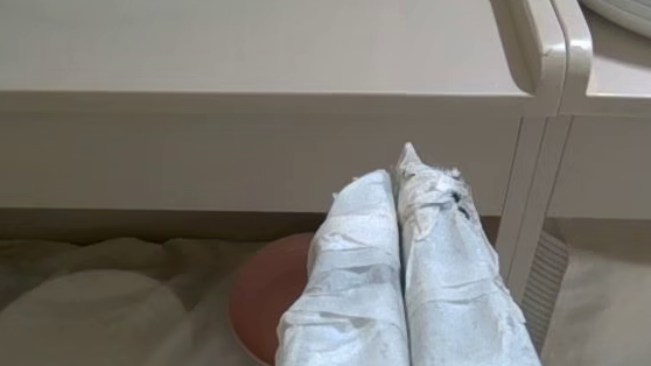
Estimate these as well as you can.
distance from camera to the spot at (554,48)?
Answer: 42.4 cm
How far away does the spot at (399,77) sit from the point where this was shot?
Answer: 44.1 cm
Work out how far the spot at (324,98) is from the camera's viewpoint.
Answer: 43.1 cm
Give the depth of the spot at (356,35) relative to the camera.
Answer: 47.5 cm
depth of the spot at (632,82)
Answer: 43.5 cm
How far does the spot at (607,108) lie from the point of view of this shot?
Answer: 43.3 cm
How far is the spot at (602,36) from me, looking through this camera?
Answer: 46.4 cm
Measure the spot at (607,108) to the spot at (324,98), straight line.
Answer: 16.2 cm
